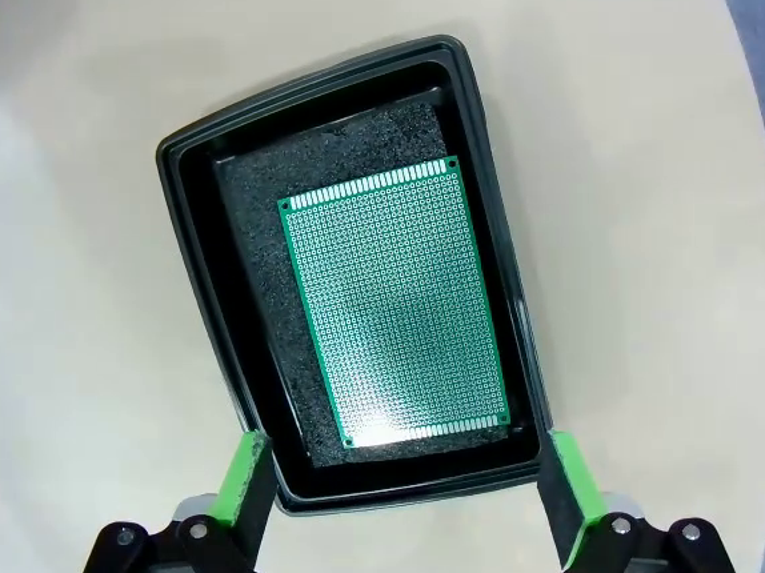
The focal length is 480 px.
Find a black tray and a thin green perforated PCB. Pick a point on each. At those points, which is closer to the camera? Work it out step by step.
Black tray: pixel (429, 69), depth: about 17.0 cm
Thin green perforated PCB: pixel (383, 243), depth: about 20.3 cm
Comparison: 17.0 < 20.3
Closer: black tray
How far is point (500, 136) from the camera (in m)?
0.194
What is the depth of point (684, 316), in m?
0.199
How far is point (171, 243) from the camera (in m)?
0.227
